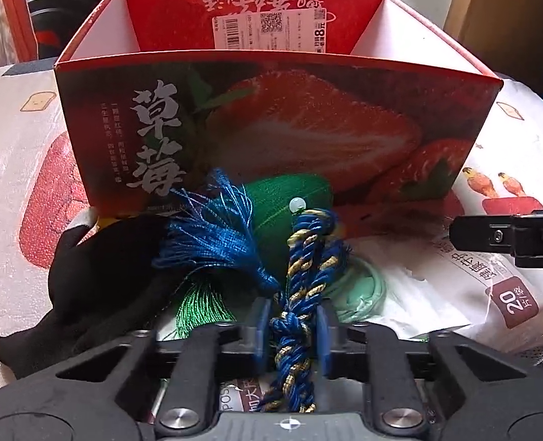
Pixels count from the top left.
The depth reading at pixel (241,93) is 8.2 inches.
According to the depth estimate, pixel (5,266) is 8.9 inches from the camera.
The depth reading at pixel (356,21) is 15.3 inches.
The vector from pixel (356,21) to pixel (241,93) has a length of 10.5 inches.
